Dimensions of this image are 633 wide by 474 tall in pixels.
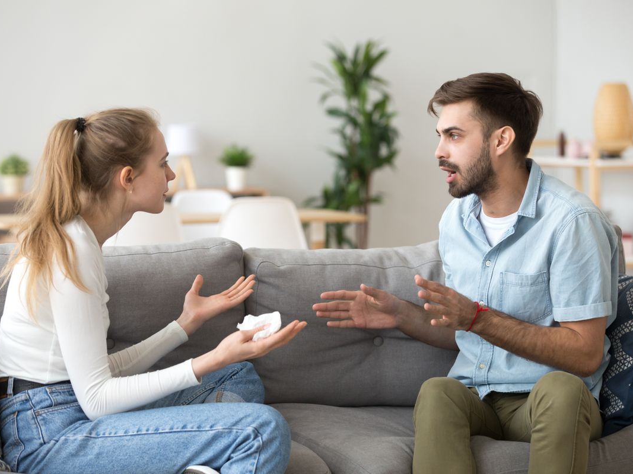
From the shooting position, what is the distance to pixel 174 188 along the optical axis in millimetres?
5824

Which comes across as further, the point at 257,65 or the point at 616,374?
the point at 257,65

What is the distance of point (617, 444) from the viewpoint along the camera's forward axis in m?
1.73

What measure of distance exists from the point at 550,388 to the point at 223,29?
509cm

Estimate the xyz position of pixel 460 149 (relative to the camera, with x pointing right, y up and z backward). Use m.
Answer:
(0.37, 0.23, -1.93)

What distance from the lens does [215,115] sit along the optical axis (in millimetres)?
6158

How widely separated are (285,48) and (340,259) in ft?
14.5

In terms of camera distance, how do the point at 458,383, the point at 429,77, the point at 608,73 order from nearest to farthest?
the point at 458,383
the point at 608,73
the point at 429,77

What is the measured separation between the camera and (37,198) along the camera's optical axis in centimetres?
160

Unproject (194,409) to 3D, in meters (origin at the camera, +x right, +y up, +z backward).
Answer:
(-0.25, -0.36, -1.53)

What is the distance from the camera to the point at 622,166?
4.83m

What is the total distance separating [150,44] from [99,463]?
501 centimetres

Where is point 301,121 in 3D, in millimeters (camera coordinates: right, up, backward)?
(-133, 996, -6374)

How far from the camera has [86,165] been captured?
1.63m

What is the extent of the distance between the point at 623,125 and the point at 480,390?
11.8 feet

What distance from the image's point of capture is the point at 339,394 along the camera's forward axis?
6.91 feet

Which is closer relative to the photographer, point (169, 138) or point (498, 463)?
point (498, 463)

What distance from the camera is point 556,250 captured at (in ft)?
5.83

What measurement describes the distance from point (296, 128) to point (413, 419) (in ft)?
15.7

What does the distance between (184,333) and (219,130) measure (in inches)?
178

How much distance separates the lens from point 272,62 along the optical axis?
246 inches

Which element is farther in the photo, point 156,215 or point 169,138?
point 169,138

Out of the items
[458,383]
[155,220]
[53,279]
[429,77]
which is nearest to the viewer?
[53,279]
